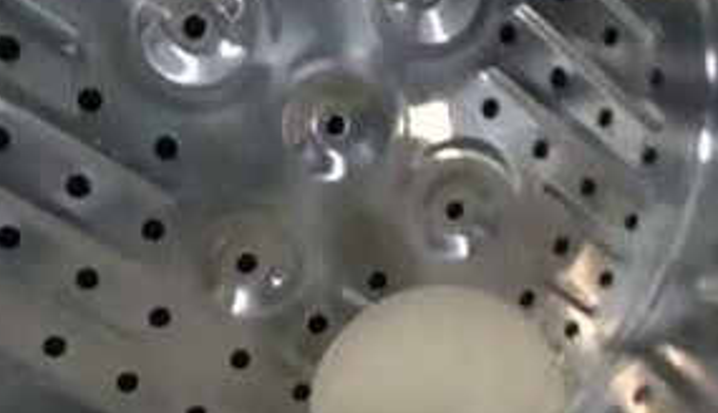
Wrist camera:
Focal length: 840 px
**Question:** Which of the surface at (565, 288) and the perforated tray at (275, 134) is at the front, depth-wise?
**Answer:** The perforated tray at (275, 134)

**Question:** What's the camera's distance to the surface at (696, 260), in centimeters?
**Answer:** 29.4 centimeters

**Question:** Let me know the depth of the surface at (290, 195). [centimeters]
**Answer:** 26.6 centimeters

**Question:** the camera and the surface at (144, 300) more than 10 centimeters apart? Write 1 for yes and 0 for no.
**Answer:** 1

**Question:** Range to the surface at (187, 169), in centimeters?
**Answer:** 25.5 centimeters

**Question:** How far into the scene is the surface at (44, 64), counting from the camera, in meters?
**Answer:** 0.237 meters

